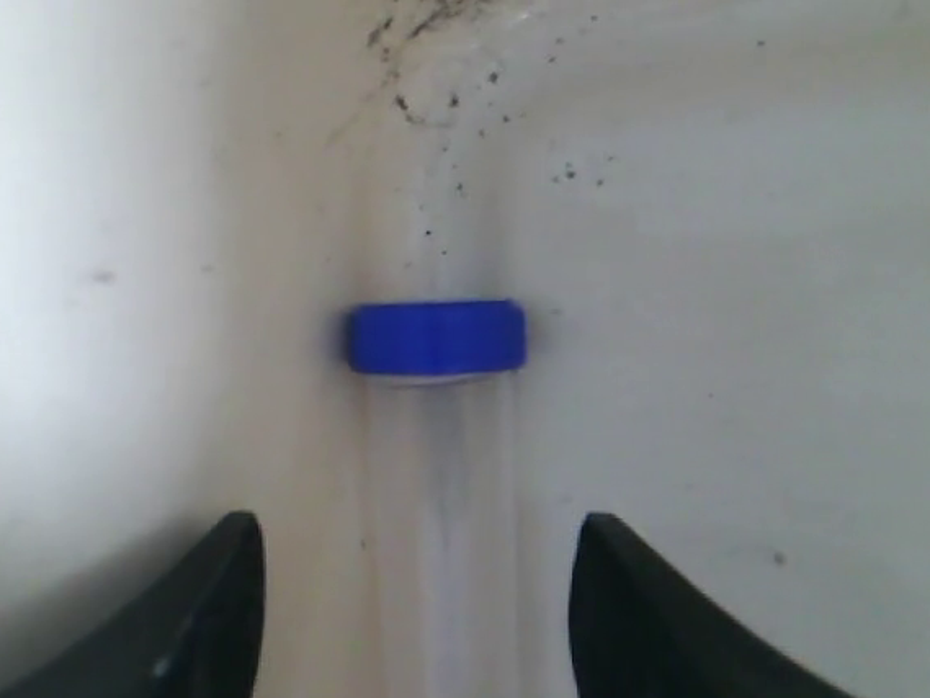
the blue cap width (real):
0.012 metres
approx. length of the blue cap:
0.031 metres
